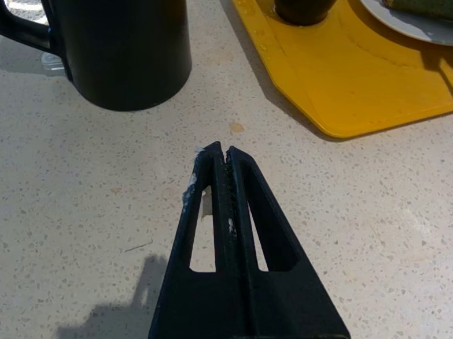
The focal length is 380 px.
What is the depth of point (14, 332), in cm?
28.8
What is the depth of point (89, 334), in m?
0.287
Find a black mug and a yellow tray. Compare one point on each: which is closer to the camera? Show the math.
Black mug: pixel (115, 34), depth ≈ 31.2 cm
Yellow tray: pixel (370, 80), depth ≈ 41.1 cm
Depths: 31.2 < 41.1
Answer: black mug
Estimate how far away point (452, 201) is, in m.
0.340
